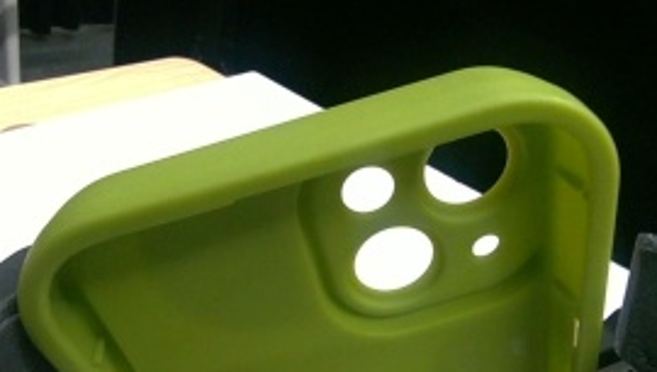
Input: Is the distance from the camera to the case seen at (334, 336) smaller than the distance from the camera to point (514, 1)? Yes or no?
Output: yes
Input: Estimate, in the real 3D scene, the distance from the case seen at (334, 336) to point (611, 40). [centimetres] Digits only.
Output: 92
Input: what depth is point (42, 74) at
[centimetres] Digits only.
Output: 188
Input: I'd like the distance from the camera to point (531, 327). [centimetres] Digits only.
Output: 10
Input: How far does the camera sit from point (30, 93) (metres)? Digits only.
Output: 0.46
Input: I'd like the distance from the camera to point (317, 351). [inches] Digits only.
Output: 4
